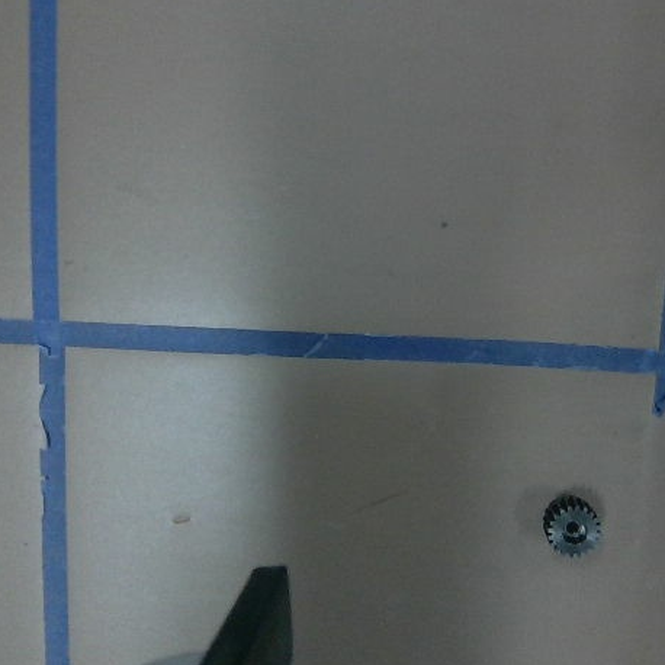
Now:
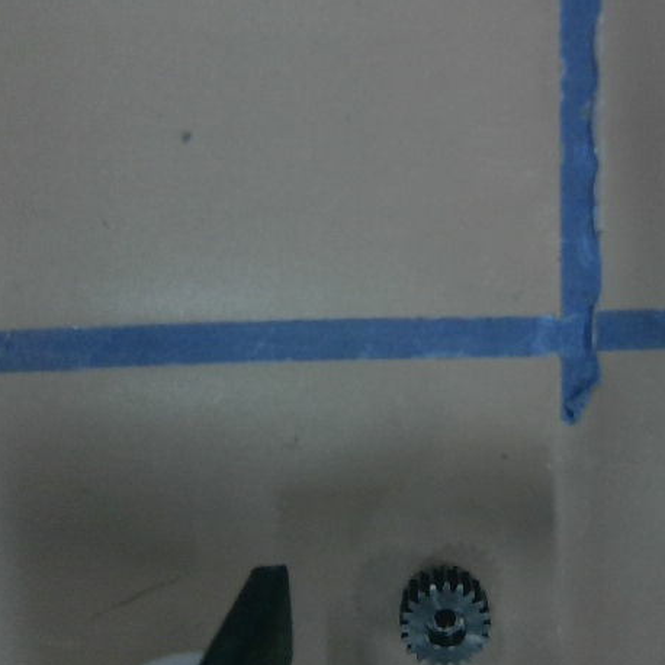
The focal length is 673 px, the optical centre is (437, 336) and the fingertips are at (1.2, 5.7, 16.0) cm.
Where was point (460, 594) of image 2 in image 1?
[585, 513]
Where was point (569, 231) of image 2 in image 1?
out of view
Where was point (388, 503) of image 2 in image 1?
[542, 454]
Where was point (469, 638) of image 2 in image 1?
[589, 539]
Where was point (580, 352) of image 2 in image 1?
out of view
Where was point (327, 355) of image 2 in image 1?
[514, 362]
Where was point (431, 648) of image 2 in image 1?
[565, 543]
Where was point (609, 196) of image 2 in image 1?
out of view
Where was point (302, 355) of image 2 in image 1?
[499, 361]
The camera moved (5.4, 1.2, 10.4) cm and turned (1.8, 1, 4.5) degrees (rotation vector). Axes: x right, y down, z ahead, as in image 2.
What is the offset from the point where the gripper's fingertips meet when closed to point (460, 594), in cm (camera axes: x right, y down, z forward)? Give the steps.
In image 1: (585, 513)
Lens distortion: small
Corrected for the turn = (585, 513) rotated by (-1.8, -1, -4.5) degrees = (588, 523)
Parallax in x = 588 - 460 = 128 px
Pixels from centre = 588 - 437 = 151 px
Depth = (focal length * move right - pixels from centre * move ahead) / parallax = (673 * 5.4 - 151 * 10.4) / 128 = (3634.2 - 1570.4) / 128 = 2063.8 / 128 = 16.1 cm
Right of the camera = (x - centre x) * depth / focal length = (460 - 437) * 16.1 / 673 = 0.6 cm
Down from the camera = (y - centre y) * depth / focal length = (594 - 336) * 16.1 / 673 = 6.2 cm
From the fingertips = (right, down, depth) - fingertips = (0.6, 6.2, 16.1) - (1.2, 5.7, 16.0) = (-0.6, 0.5, 0.1) cm
Between the fingers? yes
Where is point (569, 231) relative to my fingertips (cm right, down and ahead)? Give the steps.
In image 1: out of view, so can't triangulate
Estimated depth: about 16.2 cm
Right of the camera = (x - centre x) * depth / focal length = (569 - 437) * 16.2 / 673 = 3.2 cm
Down from the camera = (y - centre y) * depth / focal length = (231 - 336) * 16.2 / 673 = -2.5 cm
From the fingertips = (right, down, depth) - fingertips = (3.2, -2.5, 16.2) - (1.2, 5.7, 16.0) = (2.0, -8.2, 0.2) cm
Between the fingers? no
